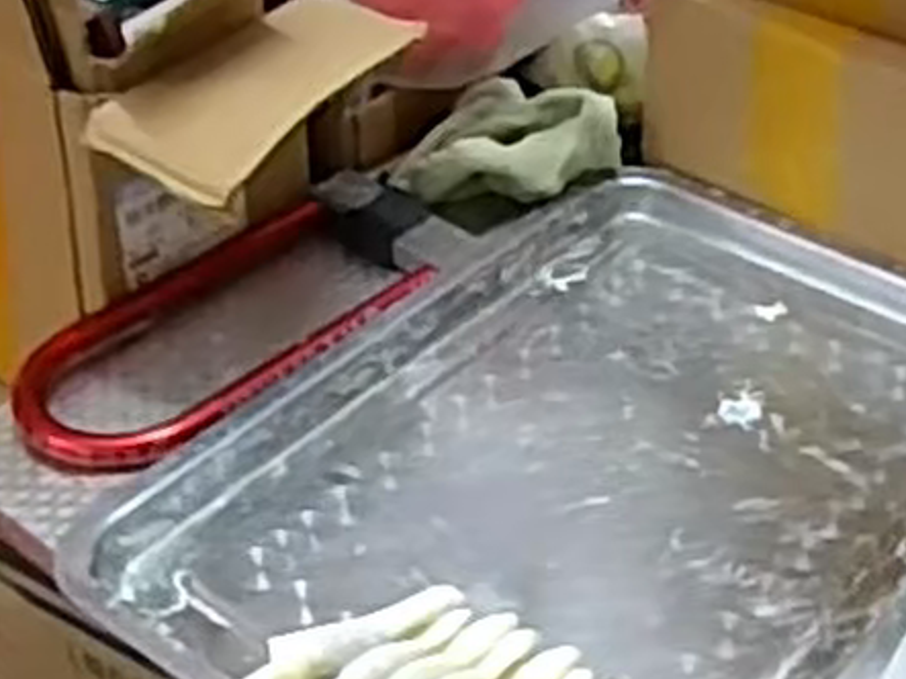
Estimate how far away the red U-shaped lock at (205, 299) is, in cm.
72.6
